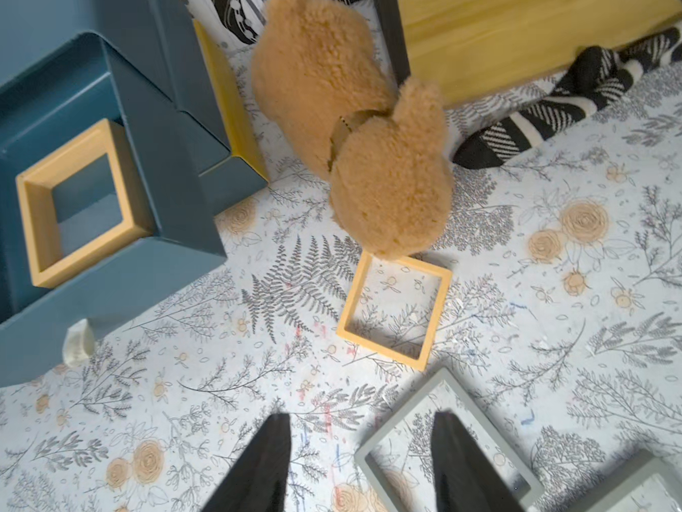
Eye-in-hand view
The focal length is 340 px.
Prompt: After going 0.58 m forward, am I still short of the teddy bear near (353, 116)? Yes or no?
Response: No

Prompt: Tell me whether the grey brooch box near (405, 415) sits left of the fingers. Yes or no?
Response: No

Prompt: From the camera's perspective on the wrist, up or down to point at the teddy bear near (353, 116)?
Response: Up

Prompt: what depth is the grey brooch box near (405, 415) at
Response: Around 0.300 m

